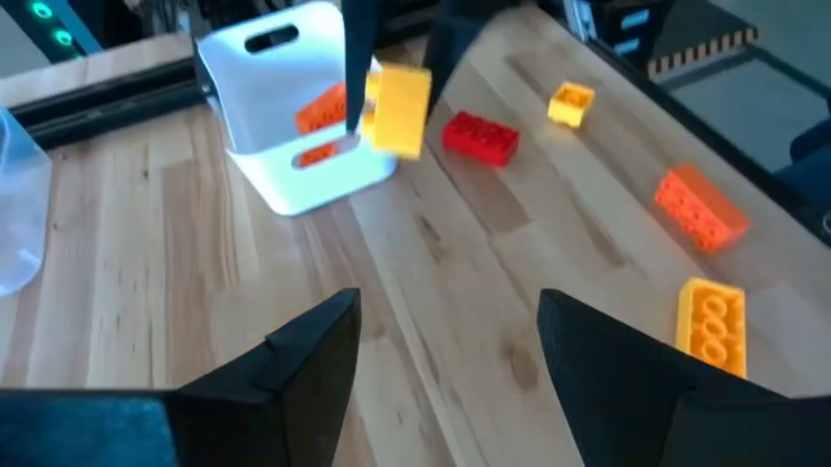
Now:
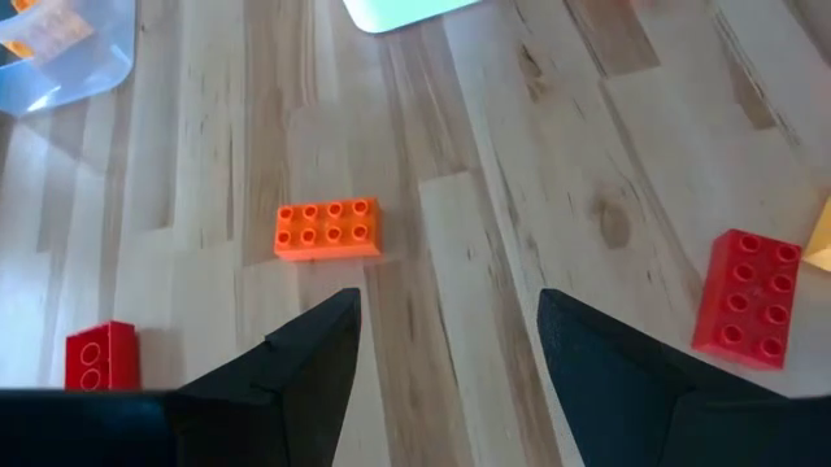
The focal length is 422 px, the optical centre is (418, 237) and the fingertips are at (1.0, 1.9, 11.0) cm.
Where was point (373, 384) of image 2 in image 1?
out of view
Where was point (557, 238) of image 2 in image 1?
[477, 388]
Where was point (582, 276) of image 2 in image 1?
[506, 423]
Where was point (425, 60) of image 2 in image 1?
[337, 235]
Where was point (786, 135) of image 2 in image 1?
[636, 270]
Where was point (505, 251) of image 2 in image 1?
[434, 410]
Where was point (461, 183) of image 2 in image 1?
[383, 346]
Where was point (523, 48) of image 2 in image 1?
[422, 219]
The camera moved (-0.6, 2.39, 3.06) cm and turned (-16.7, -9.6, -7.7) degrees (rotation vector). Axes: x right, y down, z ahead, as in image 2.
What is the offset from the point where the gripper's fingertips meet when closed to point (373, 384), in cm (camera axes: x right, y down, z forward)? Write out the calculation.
Same point in image 1: out of view, so can't triangulate
Estimated depth ~ 24.1 cm
Right of the camera = (x - centre x) * depth / focal length = (373 - 418) * 24.1 / 422 = -2.6 cm
Down from the camera = (y - centre y) * depth / focal length = (384 - 237) * 24.1 / 422 = 8.4 cm
Offset = (right, down, depth) - fingertips = (-2.6, 8.4, 24.1) - (1.0, 1.9, 11.0) = (-3.6, 6.5, 13.1) cm
Between the fingers? no
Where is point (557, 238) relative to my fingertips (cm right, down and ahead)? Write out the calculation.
Same point in image 1: (477, 388)
Lens distortion: small
With the camera's turn undone = (477, 388) rotated by (16.7, 9.6, 7.7) degrees = (533, 273)
Parallax in y = 273 - 238 = 35 px
Pixels from centre = 273 - 237 = 36 px
Depth = (focal length * move down - pixels from centre * move ahead) / parallax = (422 * 2.39 - 36 * 3.06) / 35 = (1008.58 - 110.16) / 35 = 898.42 / 35 = 25.7 cm
Right of the camera = (x - centre x) * depth / focal length = (557 - 418) * 25.7 / 422 = 8.5 cm
Down from the camera = (y - centre y) * depth / focal length = (238 - 237) * 25.7 / 422 = 0.1 cm
Offset = (right, down, depth) - fingertips = (8.5, 0.1, 25.7) - (1.0, 1.9, 11.0) = (7.5, -1.8, 14.7) cm
Between the fingers? no
